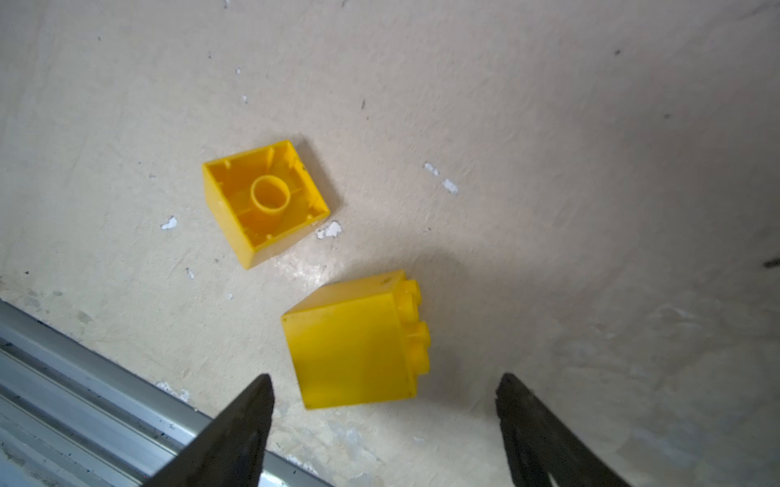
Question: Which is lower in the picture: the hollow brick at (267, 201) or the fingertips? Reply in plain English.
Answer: The fingertips are lower in the picture.

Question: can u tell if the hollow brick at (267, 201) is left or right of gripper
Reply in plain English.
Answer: To reach the hollow brick at (267, 201), the hand has to go left.

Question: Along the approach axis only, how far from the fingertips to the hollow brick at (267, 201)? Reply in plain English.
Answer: The approach depth from the fingertips to the hollow brick at (267, 201) is about 3.4 cm.

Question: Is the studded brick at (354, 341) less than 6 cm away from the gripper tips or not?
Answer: Yes.

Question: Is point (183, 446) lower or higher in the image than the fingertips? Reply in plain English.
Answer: Point (183, 446) is lower in the image.

